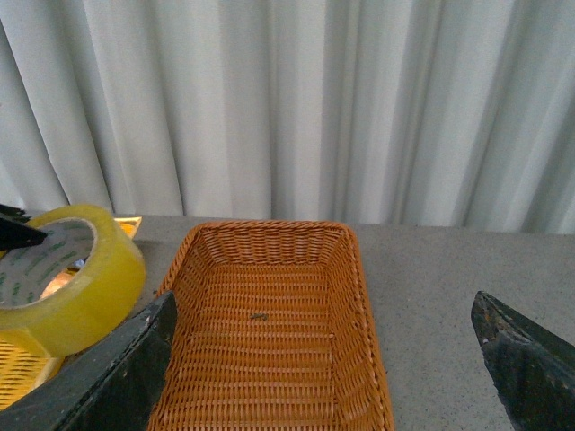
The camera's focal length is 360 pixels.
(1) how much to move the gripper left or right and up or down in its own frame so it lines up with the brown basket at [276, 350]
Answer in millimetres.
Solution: 22 millimetres to the left, 265 millimetres down
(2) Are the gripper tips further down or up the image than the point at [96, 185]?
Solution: down
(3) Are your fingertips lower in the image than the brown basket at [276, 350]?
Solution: no
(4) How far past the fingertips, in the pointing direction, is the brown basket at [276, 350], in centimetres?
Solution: 20.3 centimetres
